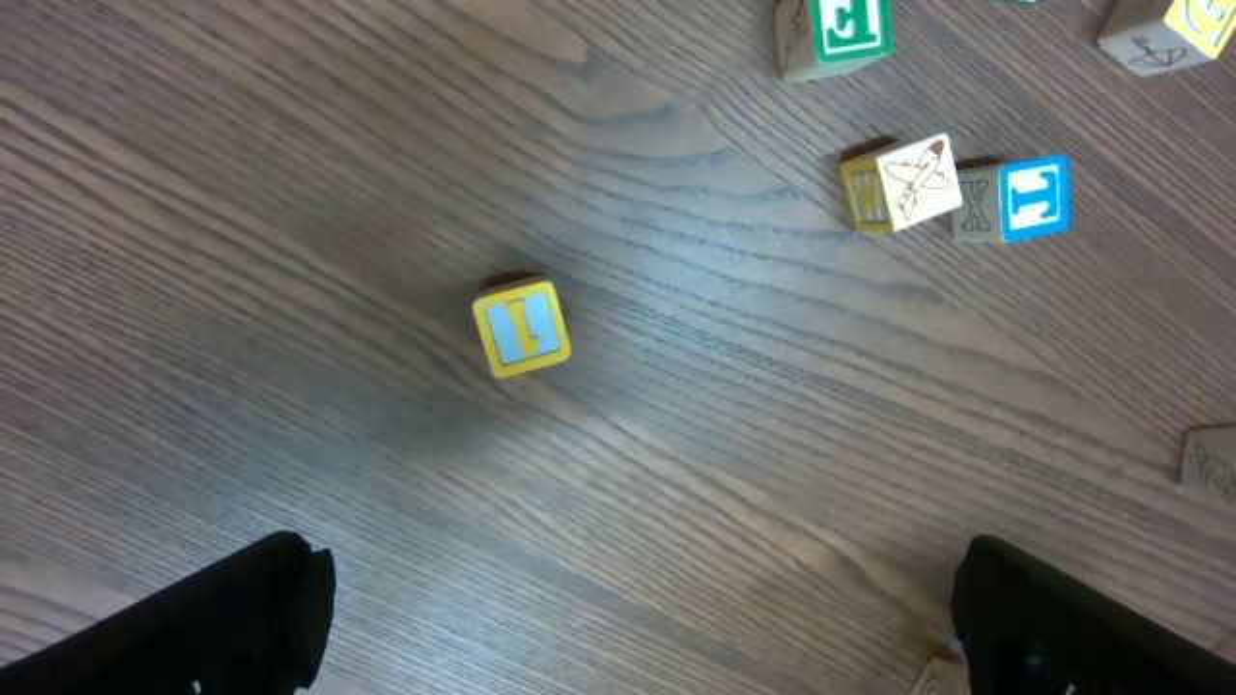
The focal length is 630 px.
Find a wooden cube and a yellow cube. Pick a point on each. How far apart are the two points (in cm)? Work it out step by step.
Wooden cube: at (835, 31), depth ≈ 22.3 cm
Yellow cube: at (516, 309), depth ≈ 22.4 cm
Difference in the image plane ≈ 15.1 cm
Depth difference = 22.4 - 22.3 = 0.1 cm
Straight-line distance = √(difference in the image plane² + depth difference²) = √(15.1² + 0.1²) = 15.1 cm
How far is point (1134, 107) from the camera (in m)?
0.278
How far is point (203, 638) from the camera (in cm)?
7.0
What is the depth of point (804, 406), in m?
0.281
